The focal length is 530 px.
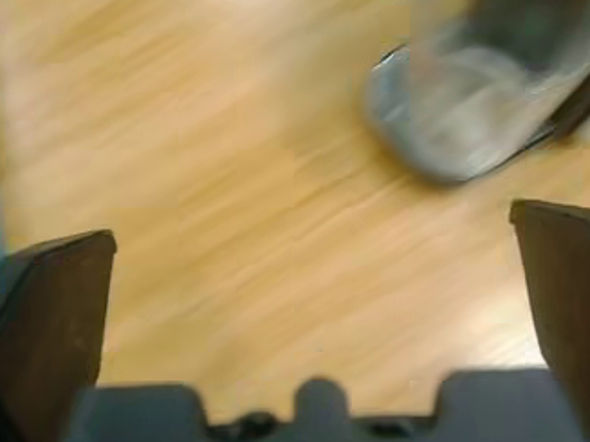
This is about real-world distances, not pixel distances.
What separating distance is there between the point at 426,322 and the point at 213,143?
0.152m

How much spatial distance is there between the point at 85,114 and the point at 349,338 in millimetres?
195

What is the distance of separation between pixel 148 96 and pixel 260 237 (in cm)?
10.8

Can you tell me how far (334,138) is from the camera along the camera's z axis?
307 millimetres

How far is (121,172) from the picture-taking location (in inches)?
11.86

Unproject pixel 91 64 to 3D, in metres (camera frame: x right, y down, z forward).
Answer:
(-0.119, -0.091, 0.325)

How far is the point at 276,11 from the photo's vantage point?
33.6 cm

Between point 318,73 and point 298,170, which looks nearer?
point 298,170

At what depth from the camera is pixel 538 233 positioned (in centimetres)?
11.1

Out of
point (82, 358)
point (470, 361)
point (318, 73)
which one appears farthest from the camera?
point (318, 73)

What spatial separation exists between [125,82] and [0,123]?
2.88 inches

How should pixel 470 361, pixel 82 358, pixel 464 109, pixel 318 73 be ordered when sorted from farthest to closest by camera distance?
pixel 318 73, pixel 470 361, pixel 464 109, pixel 82 358

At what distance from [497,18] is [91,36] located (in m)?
0.228

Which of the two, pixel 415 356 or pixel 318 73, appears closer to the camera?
pixel 415 356

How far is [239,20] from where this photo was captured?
335 millimetres

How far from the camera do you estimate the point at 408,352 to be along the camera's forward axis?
0.264m

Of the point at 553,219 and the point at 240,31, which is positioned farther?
the point at 240,31

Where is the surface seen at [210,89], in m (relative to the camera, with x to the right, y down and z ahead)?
(-0.049, -0.075, 0.319)

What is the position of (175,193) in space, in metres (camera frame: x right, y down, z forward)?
(-0.065, -0.014, 0.296)

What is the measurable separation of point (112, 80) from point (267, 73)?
90 mm

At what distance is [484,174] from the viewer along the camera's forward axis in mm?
297

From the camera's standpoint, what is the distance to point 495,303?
0.892 feet

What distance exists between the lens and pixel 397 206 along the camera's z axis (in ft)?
0.957
